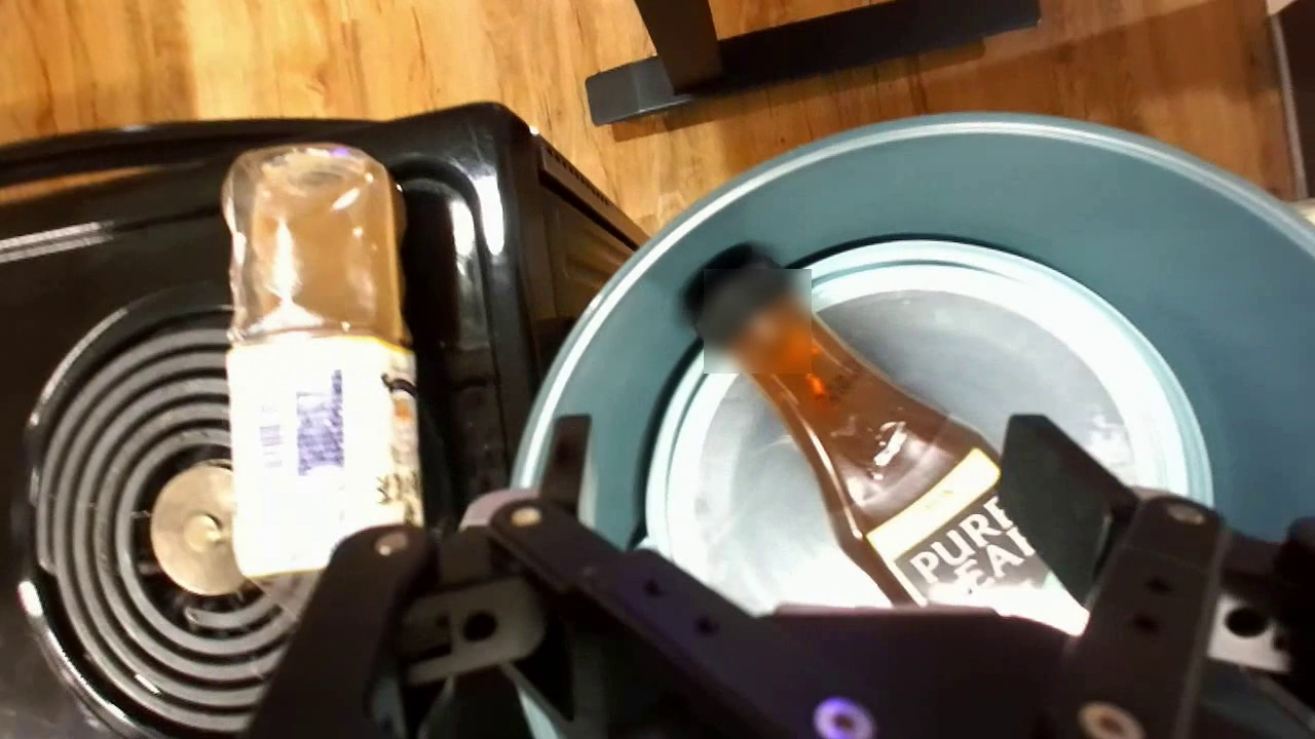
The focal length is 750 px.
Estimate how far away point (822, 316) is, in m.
0.310
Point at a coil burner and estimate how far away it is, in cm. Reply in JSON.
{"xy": [166, 634], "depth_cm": 35.7}
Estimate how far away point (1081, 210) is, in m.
0.258
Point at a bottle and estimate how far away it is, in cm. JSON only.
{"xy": [906, 465], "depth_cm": 25.8}
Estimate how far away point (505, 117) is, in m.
0.341
